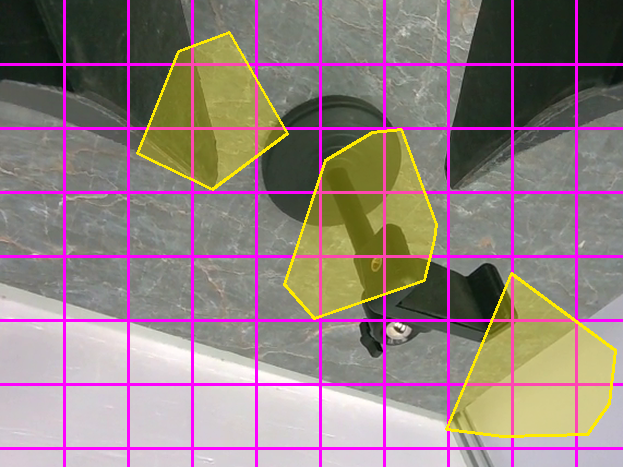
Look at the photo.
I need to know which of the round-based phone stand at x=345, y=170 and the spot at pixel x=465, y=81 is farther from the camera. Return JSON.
{"value": "round-based phone stand at x=345, y=170"}

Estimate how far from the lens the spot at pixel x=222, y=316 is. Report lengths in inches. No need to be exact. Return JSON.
{"value_in": 17}

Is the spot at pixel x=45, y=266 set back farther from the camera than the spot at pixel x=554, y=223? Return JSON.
{"value": false}

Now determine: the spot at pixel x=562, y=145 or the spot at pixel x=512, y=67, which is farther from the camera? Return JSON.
{"value": "spot at pixel x=562, y=145"}

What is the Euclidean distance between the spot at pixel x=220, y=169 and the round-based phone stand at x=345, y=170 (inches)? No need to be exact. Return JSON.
{"value_in": 4}

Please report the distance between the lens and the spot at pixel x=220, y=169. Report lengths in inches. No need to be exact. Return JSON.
{"value_in": 13}

